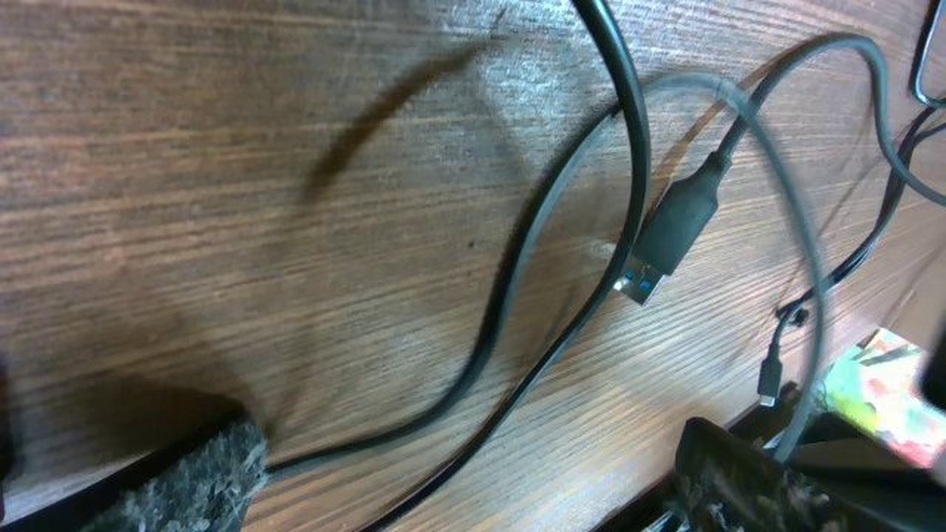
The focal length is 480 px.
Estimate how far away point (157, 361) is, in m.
0.079
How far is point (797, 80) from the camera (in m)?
0.157
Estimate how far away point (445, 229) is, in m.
0.101
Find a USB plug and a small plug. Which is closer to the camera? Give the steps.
USB plug: at (688, 206), depth ~ 13.8 cm
Small plug: at (770, 371), depth ~ 28.7 cm
Compare the depths: 13.8 < 28.7
Closer: USB plug
